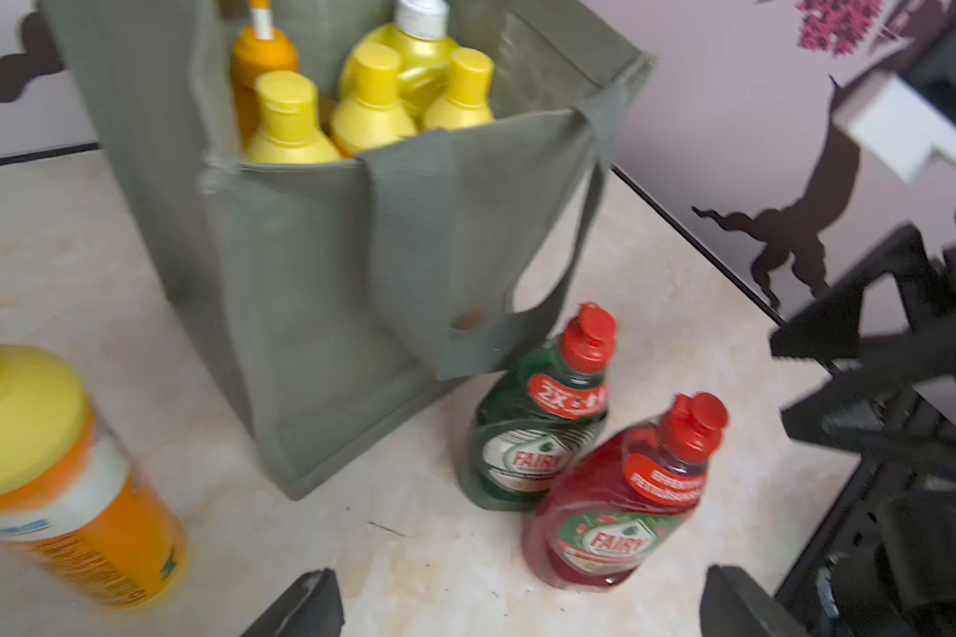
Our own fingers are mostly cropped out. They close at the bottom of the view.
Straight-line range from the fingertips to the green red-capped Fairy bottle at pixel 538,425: 214 mm.
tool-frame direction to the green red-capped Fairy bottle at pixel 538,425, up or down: Down.
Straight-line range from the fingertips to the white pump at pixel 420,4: 367 mm.
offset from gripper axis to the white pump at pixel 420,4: Left: 68 mm, up: 117 mm.
